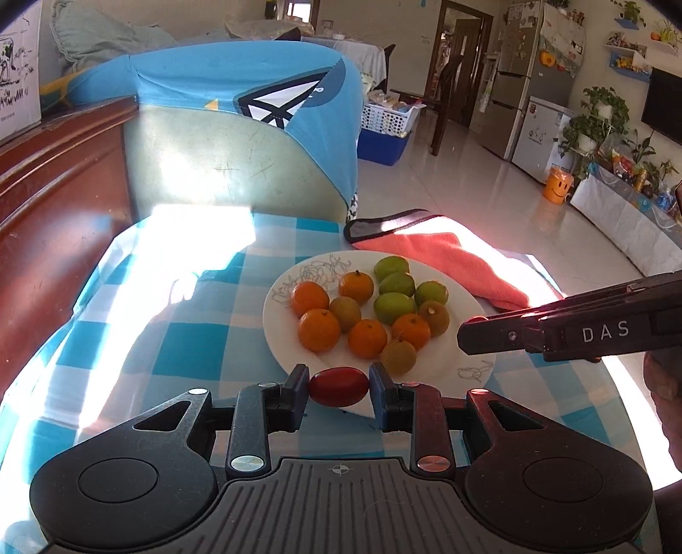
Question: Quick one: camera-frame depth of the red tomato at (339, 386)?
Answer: 13.7 centimetres

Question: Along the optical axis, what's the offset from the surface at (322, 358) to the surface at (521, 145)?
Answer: 214.3 centimetres

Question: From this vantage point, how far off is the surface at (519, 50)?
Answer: 203.2 centimetres

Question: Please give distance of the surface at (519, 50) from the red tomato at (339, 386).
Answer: 351.3 centimetres

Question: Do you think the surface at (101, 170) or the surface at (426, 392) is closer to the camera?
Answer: the surface at (426, 392)

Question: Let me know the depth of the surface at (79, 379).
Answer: 18.5 centimetres

